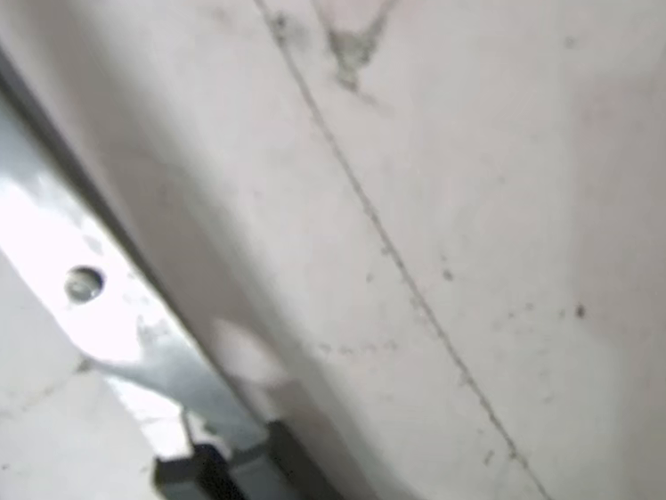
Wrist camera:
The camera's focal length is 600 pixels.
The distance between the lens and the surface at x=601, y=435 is 0.074m.
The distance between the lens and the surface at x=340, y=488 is 0.089m.
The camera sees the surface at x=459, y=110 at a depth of 0.060m.
